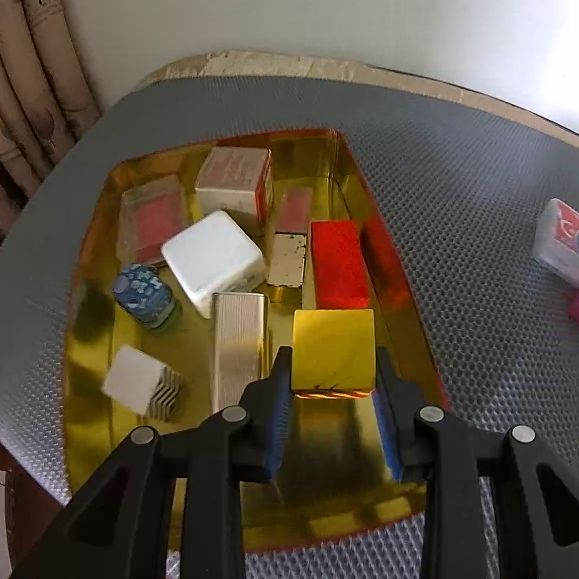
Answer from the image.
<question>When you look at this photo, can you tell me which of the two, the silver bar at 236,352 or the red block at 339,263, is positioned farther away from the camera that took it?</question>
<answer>The red block is further.</answer>
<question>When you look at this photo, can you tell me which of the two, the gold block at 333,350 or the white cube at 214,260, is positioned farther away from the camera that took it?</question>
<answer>The white cube is further.</answer>
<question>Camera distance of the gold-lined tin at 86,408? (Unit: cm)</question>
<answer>11.0 cm or so.</answer>
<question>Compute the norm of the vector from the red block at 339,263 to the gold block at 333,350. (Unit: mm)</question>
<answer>I get 82 mm.</answer>
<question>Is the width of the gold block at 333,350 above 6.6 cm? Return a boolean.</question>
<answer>false</answer>
